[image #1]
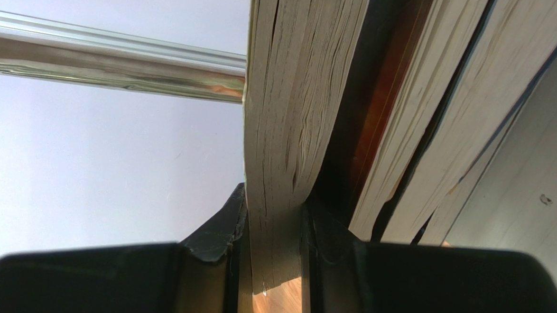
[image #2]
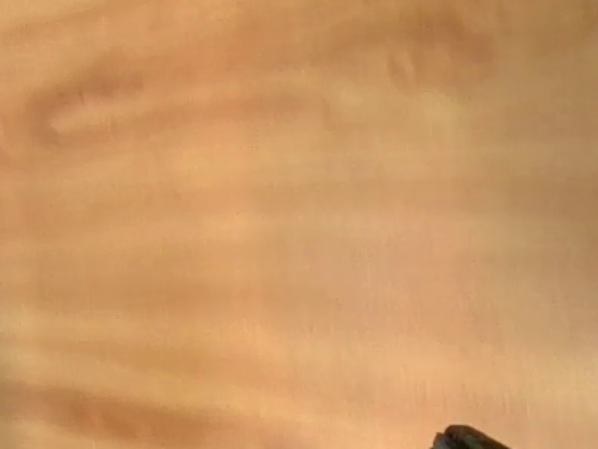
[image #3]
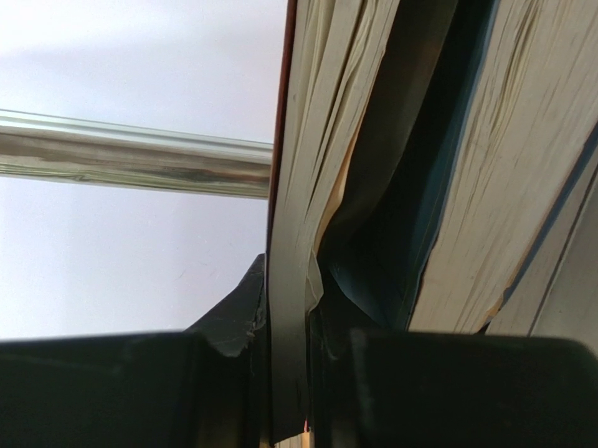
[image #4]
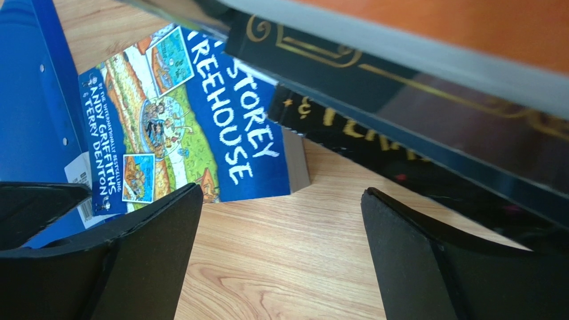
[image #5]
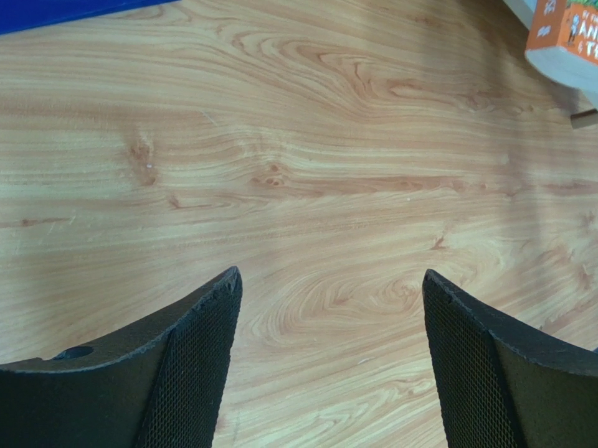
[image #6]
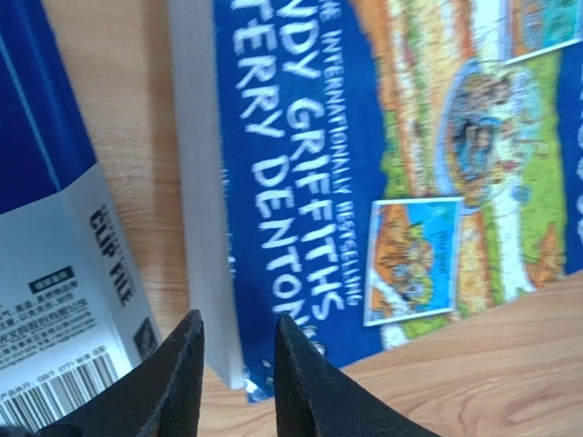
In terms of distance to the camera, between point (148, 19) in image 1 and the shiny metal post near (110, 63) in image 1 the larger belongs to point (148, 19) in image 1.
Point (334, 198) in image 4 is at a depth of 18.4 cm.
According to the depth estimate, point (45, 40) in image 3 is 50.2 cm from the camera.
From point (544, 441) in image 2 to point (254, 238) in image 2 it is 8.6 cm.
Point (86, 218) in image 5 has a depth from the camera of 23.5 cm.
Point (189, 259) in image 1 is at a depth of 4.3 cm.
